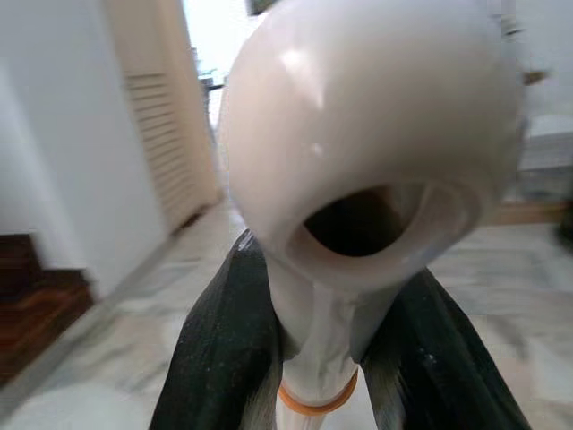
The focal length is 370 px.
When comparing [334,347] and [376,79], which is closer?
[376,79]

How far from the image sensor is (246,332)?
59mm

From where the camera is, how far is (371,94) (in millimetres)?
47

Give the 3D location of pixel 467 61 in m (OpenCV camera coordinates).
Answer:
(0.024, -0.020, 0.048)

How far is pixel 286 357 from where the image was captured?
7.6cm

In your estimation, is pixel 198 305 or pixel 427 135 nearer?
pixel 427 135

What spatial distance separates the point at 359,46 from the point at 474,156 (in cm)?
2.1

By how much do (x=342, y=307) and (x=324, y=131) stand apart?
2.8 cm

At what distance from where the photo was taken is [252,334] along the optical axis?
0.193ft

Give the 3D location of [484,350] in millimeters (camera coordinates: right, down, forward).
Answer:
(33, 23, 61)

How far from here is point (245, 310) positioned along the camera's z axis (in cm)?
6.2

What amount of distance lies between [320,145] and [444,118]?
16mm

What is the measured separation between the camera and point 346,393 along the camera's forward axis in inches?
3.88

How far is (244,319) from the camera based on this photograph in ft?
0.20

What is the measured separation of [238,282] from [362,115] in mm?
39

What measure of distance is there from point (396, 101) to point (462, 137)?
10 mm

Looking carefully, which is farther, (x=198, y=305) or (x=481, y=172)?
(x=198, y=305)

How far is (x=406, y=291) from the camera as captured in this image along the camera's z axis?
0.07m

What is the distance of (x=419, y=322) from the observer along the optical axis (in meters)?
0.06

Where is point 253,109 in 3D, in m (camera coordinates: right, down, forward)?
(-0.005, -0.015, 0.052)

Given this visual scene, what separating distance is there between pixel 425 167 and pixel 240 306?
0.124 ft
